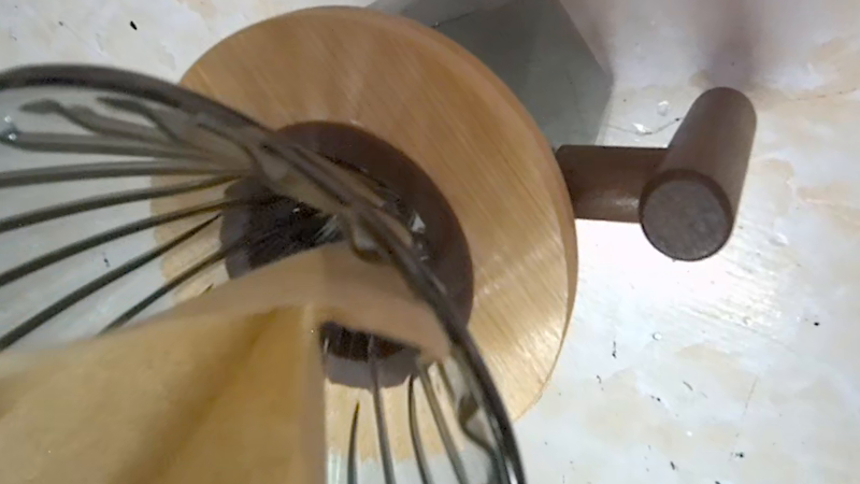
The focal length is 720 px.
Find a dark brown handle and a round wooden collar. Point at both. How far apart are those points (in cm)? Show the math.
Dark brown handle: at (672, 187), depth ≈ 14.6 cm
Round wooden collar: at (349, 66), depth ≈ 14.3 cm
Difference across the image ≈ 6.8 cm
Depth difference = 14.6 - 14.3 = 0.3 cm
Straight-line distance = sqrt(difference across the image^2 + depth difference^2) = sqrt(6.8^2 + 0.3^2) = 6.8 cm
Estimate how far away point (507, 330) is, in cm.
15.1
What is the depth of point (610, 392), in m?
0.277
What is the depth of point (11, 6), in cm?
29.8
